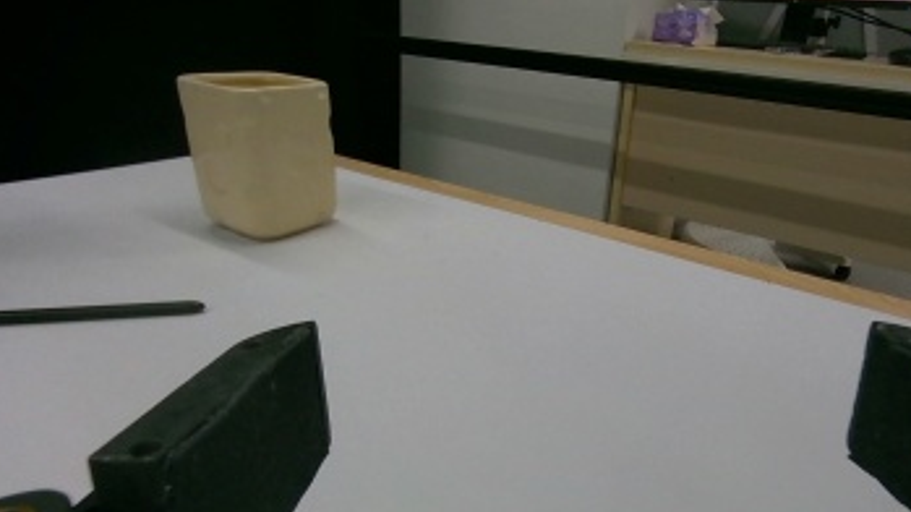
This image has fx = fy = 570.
Side to side, the width of the cup is about 3.8 inches.
From where the picture was taken, the cup is about 14.9 inches away.
